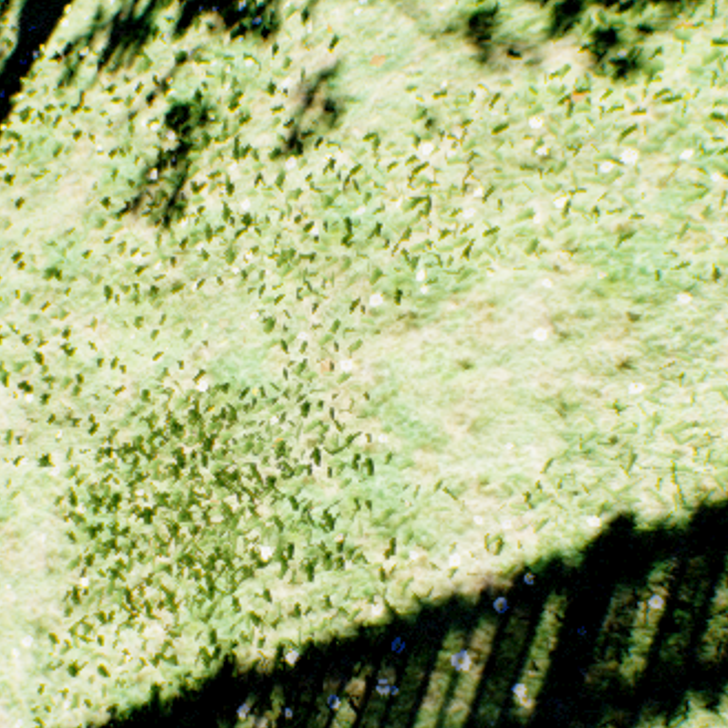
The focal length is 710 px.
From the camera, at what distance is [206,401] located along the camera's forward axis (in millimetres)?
5040

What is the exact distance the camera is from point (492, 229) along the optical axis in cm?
473

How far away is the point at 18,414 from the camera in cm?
579

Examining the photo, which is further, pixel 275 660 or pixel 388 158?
pixel 388 158

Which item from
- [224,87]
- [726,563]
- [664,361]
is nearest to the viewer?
[726,563]

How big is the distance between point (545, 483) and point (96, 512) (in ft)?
10.5

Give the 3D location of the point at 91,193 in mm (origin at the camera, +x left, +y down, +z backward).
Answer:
(2488, -1519, -6455)

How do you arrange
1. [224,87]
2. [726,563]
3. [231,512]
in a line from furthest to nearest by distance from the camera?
[224,87] > [231,512] > [726,563]

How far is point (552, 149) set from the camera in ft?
16.0

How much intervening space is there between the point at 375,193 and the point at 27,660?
4.26 metres

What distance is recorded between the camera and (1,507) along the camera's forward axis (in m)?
5.48

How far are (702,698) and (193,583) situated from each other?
3.03 m

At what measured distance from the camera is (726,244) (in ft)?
13.8

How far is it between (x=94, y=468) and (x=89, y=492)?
0.73 feet

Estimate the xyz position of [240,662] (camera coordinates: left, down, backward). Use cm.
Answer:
(79, 191, -426)

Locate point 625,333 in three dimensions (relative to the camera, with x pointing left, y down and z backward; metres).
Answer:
(-1.46, -0.15, -4.23)

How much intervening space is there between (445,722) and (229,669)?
1418 millimetres

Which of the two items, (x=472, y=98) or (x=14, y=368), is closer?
(x=472, y=98)

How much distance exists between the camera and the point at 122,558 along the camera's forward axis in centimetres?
487

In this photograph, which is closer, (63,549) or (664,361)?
(664,361)

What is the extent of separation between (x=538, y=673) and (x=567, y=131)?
10.9 ft

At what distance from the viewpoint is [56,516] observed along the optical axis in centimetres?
523

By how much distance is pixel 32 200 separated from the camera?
6.76 metres
